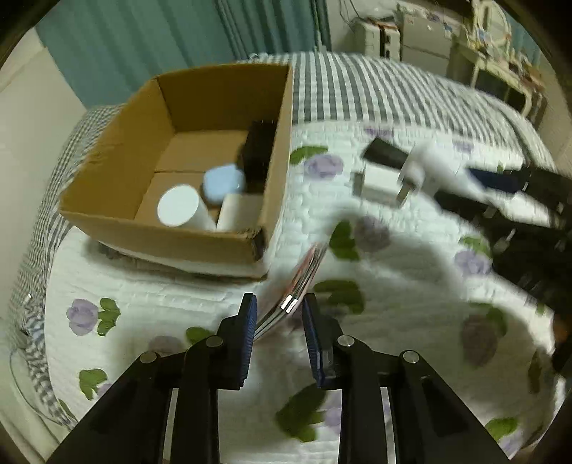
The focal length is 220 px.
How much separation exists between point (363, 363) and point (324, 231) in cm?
16.7

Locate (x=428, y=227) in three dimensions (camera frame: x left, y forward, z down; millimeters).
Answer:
(-163, 198, -18)

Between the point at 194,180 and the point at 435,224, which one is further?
the point at 194,180

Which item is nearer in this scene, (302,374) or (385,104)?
(302,374)

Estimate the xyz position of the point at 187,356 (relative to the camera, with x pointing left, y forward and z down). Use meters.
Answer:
(0.033, 0.068, 0.041)

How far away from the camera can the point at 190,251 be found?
128mm

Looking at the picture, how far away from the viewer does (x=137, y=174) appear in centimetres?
22.4

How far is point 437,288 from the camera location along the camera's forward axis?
0.16 metres

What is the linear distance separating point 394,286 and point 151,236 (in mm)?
196

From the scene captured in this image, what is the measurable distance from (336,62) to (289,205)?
0.33 m

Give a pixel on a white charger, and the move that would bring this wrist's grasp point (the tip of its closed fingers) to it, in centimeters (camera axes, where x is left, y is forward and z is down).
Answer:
(375, 180), offset (-10.6, 8.3, -10.3)

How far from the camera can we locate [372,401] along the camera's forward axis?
0.156 ft

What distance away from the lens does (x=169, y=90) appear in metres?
0.22

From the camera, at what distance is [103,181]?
169mm

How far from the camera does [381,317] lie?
151 millimetres

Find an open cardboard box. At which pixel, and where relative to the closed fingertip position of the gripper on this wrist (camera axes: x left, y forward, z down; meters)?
(214, 86), offset (0.078, 0.085, -0.233)

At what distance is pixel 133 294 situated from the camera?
0.19 m

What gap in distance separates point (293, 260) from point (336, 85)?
285 mm

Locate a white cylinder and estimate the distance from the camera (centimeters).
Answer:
(178, 205), 15.1 centimeters

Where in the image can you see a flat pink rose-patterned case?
[296, 286]

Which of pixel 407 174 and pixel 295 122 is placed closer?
pixel 407 174
